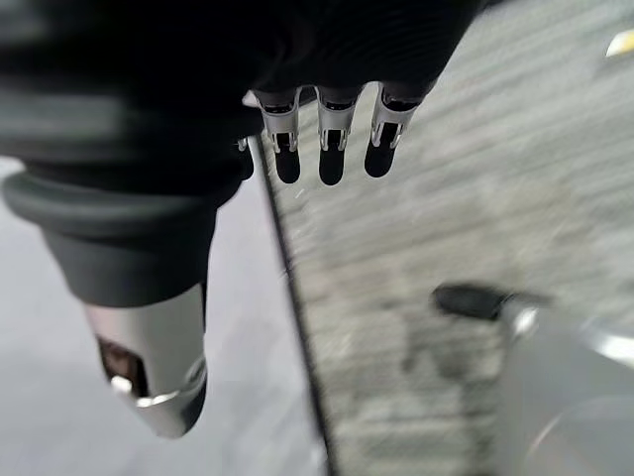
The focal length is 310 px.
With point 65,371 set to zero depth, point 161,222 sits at -230 mm.
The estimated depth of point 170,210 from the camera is 57 mm.
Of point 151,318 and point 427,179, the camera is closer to point 151,318.
